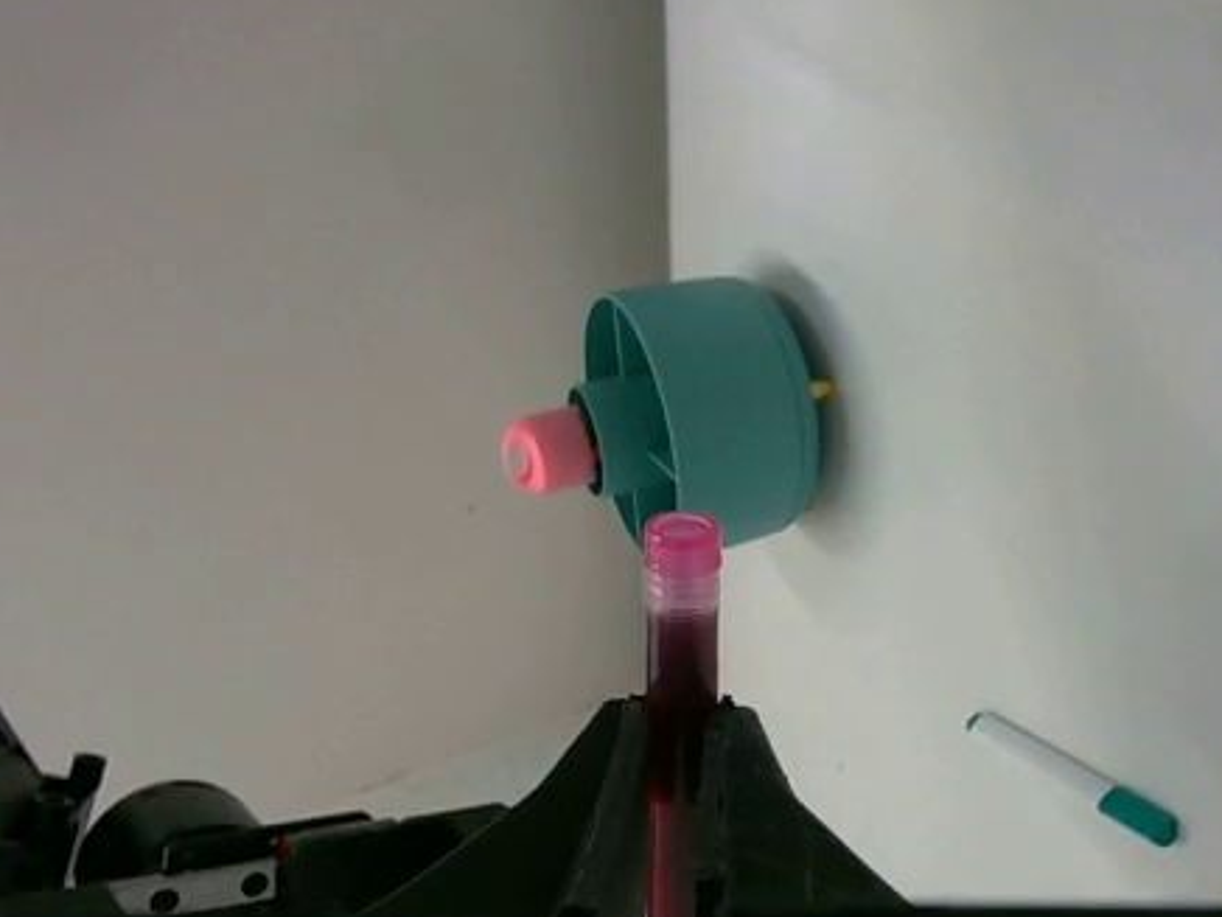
Input: If you flipped this picture across its vertical axis, on which side of the teal cap at (x=1139, y=817) would the teal organiser cup be: left or right?
Output: Right
Input: Were the teal organiser cup swapped with the teal cap at (x=1139, y=817), would the teal organiser cup move toward the left side of the frame?
Output: No
